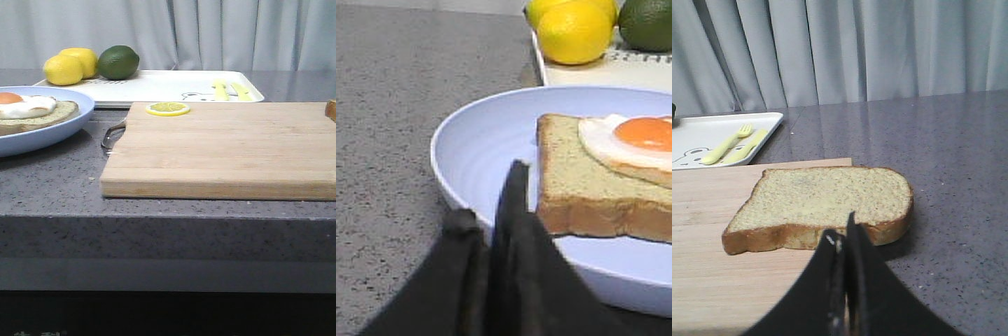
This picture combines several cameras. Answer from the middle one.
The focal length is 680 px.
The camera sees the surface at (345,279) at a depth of 28.6cm.
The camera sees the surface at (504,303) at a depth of 10.2cm.
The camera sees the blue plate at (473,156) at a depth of 37.2cm.
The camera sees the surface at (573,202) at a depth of 31.4cm.
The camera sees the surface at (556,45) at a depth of 56.5cm.
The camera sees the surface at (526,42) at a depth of 66.7cm.
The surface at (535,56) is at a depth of 61.1cm.
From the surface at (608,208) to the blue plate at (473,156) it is 8.9cm.
